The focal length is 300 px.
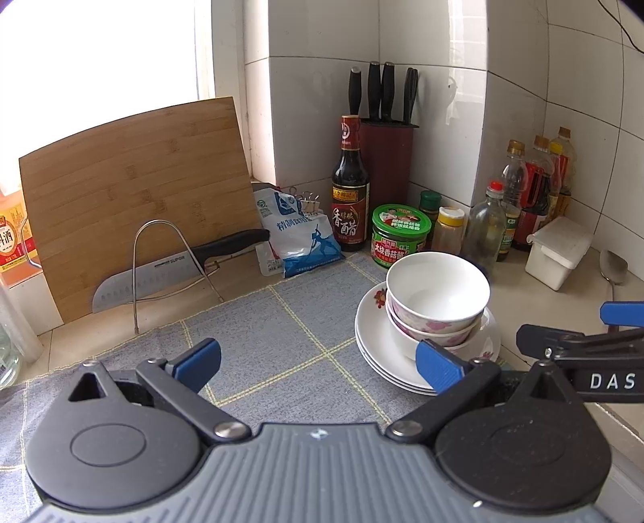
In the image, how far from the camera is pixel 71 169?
0.961 feet

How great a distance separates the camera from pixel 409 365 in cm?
32.0

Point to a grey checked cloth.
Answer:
[282, 342]

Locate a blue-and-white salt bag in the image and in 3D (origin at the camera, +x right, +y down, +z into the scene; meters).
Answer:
(298, 241), at (-0.032, -0.047, 0.494)

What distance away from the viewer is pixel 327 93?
501 mm

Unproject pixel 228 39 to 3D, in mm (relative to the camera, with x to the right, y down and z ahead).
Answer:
(-170, -435, 424)

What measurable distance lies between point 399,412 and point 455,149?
0.442 meters

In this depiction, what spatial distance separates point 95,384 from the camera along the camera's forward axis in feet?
0.232

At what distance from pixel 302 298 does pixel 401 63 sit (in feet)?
1.628

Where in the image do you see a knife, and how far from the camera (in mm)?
(178,266), 405 mm

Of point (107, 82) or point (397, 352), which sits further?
point (107, 82)

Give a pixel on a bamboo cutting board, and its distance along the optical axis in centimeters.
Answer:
[132,192], 35.7 centimeters

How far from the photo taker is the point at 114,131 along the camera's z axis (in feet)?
1.053

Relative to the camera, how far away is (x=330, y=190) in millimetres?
614

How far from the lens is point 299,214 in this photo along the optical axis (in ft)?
1.695

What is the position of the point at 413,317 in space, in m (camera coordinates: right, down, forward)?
(0.088, 0.044, 0.266)

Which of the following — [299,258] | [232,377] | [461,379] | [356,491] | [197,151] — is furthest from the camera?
[299,258]

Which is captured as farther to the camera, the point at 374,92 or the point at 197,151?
the point at 374,92

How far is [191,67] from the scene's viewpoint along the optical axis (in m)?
0.485

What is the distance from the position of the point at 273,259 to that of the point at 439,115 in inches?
15.91

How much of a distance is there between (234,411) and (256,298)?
0.193 metres
